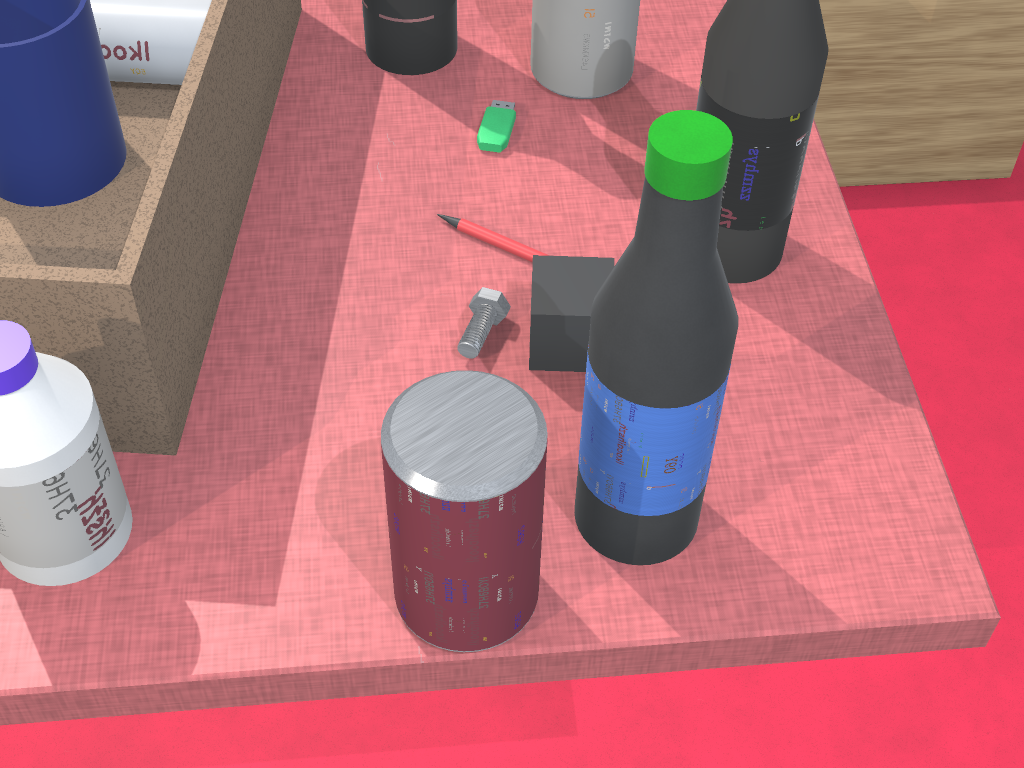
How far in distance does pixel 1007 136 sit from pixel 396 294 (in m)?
1.443

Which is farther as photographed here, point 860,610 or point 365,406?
point 365,406

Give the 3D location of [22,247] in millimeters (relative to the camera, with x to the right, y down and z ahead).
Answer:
(-274, -76, 782)

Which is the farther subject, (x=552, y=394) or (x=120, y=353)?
(x=552, y=394)

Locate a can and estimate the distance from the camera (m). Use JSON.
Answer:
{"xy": [465, 507], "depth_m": 0.535}

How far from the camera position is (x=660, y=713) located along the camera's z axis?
1.459 meters

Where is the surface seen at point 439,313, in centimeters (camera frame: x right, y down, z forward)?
(-3.9, -3.8, 75.8)

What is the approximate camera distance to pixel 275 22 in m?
0.860

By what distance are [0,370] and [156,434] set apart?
0.130m

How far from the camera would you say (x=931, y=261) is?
190.8 centimetres

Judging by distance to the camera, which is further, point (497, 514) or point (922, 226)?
point (922, 226)

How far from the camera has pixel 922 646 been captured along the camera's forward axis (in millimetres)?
655

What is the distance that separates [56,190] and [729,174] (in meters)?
0.380

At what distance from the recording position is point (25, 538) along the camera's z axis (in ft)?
2.010

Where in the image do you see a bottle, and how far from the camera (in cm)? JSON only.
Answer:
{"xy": [659, 354], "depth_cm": 54.7}

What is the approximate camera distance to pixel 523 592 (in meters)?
0.603

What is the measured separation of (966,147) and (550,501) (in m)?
1.483

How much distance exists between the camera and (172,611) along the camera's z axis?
63.4 cm

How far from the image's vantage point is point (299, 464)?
0.690m
